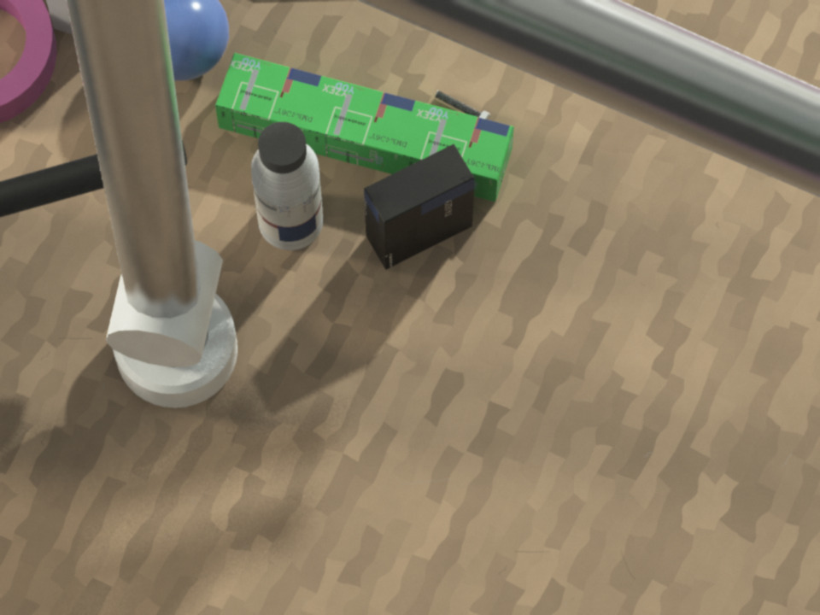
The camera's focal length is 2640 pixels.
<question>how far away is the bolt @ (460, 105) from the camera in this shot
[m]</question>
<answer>1.78 meters</answer>
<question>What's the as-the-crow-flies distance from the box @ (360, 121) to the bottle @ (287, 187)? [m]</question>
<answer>0.10 meters</answer>
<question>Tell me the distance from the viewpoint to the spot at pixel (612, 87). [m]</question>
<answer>1.18 meters</answer>
